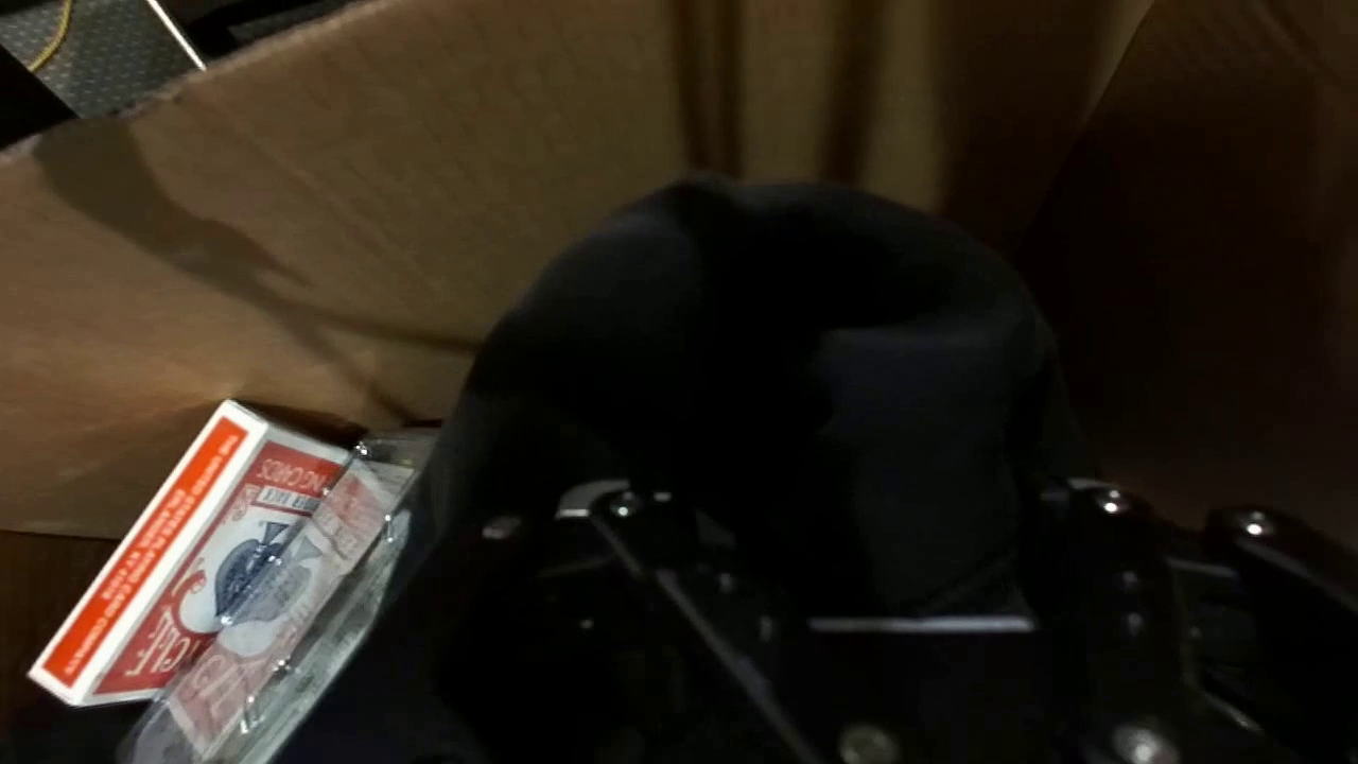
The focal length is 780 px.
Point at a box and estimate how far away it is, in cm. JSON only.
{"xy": [247, 484], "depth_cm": 23.5}
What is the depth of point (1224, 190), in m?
0.19
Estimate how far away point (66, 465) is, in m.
0.24
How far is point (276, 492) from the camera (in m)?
0.25
